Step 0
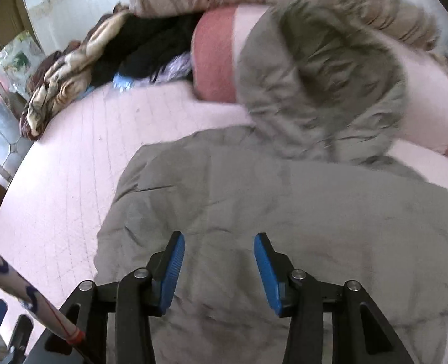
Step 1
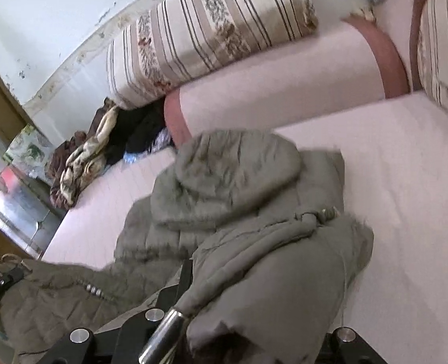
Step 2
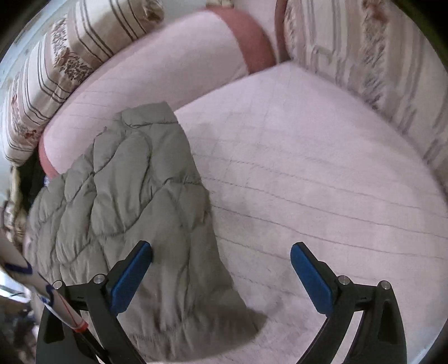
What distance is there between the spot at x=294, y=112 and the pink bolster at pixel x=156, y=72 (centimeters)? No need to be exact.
The distance separating the spot at x=294, y=112 and the pink bolster at pixel x=156, y=72 is roughly 30 cm.

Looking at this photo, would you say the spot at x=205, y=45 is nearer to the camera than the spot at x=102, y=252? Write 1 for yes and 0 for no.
0

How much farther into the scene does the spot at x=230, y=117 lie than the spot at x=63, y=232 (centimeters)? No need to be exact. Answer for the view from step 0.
The camera's distance to the spot at x=230, y=117 is greater than its distance to the spot at x=63, y=232 by 13 cm.

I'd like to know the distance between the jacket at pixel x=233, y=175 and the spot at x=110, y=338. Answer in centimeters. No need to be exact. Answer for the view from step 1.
Measured point to point, the jacket at pixel x=233, y=175 and the spot at x=110, y=338 are 35 cm apart.

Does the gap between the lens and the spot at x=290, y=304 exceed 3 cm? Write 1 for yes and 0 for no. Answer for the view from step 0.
1

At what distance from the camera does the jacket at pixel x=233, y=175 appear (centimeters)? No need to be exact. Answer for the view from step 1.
The z-distance from the camera to the jacket at pixel x=233, y=175 is 41 cm.

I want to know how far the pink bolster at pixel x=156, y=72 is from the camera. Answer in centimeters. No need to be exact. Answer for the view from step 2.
From the lens, the pink bolster at pixel x=156, y=72 is about 30 cm away.

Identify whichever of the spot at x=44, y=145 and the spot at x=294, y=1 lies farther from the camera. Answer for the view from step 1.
Between the spot at x=44, y=145 and the spot at x=294, y=1, the one lying at greater depth is the spot at x=44, y=145.

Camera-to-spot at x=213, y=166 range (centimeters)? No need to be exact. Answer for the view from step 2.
The z-distance from the camera to the spot at x=213, y=166 is 26 cm.

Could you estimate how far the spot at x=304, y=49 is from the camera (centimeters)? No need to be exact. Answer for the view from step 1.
The distance between the lens and the spot at x=304, y=49 is 63 cm.

